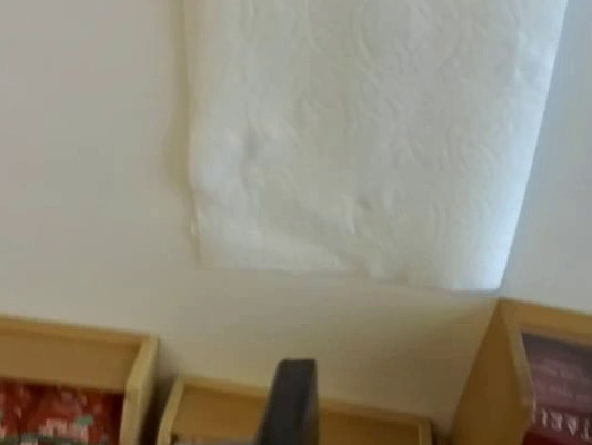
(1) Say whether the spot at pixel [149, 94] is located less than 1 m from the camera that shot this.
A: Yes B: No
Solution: A
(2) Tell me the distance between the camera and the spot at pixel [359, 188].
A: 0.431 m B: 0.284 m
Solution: A
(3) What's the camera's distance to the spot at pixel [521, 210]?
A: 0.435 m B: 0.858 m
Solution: A
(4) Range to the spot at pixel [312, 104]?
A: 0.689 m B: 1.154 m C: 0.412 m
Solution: C
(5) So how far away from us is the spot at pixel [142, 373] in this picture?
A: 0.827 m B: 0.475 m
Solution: B
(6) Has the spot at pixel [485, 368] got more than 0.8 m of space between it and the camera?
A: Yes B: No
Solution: B
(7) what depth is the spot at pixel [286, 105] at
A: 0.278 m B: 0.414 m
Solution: B
